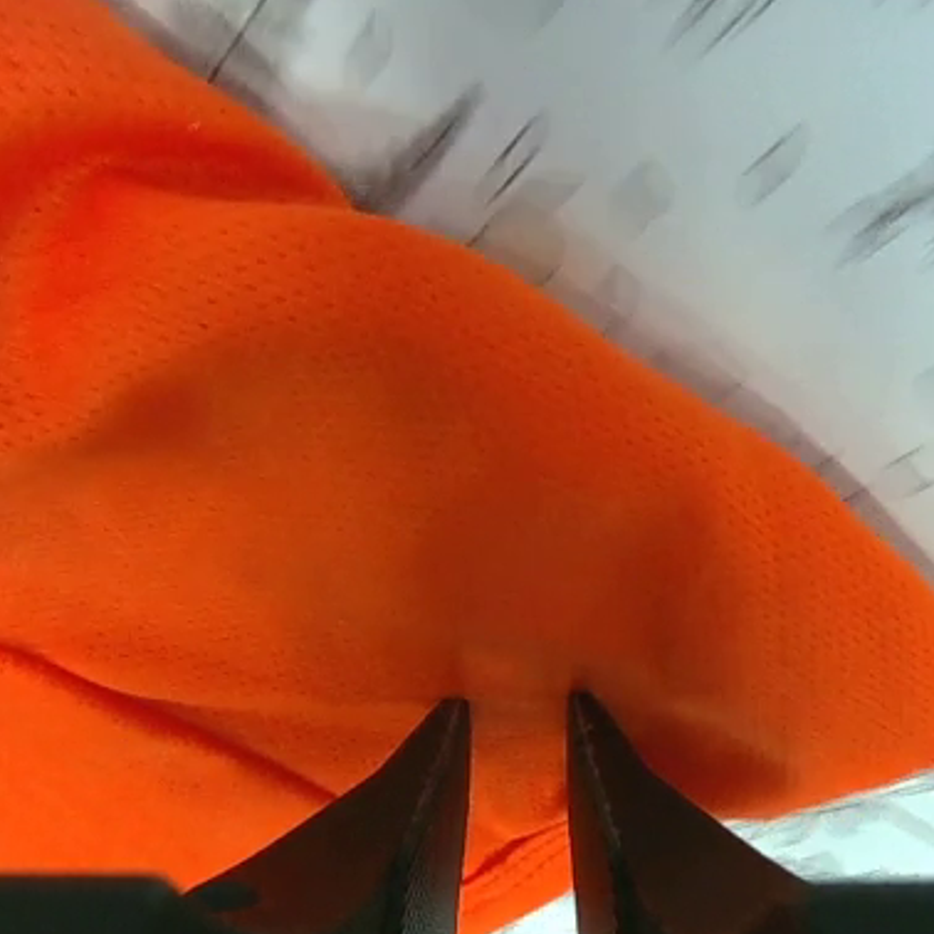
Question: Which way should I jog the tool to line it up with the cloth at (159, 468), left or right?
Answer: left

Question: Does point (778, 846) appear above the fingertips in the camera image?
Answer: no

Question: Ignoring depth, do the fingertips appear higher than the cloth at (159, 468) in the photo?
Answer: no

